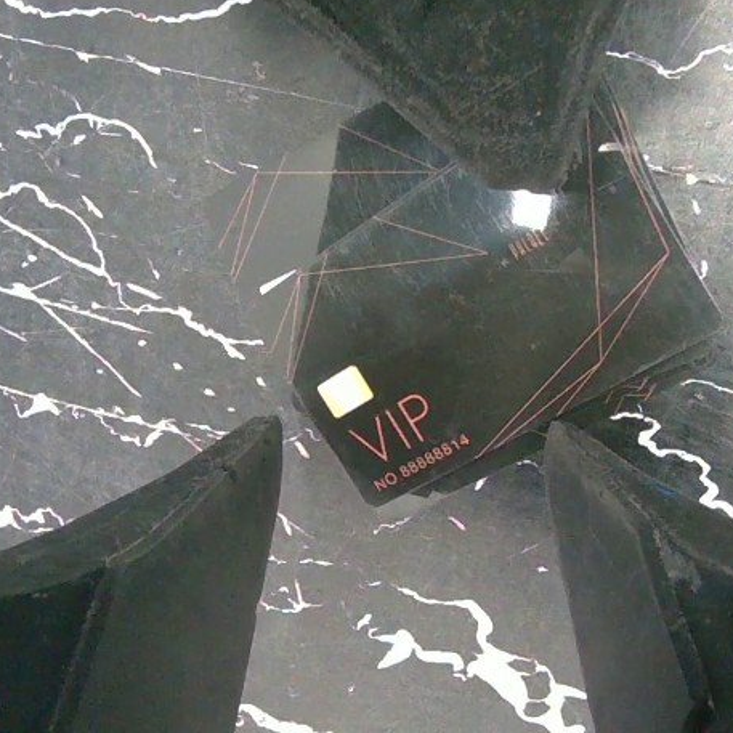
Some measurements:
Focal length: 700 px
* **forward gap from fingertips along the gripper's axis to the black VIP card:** 1.8 centimetres
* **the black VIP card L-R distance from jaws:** right: 1.1 centimetres
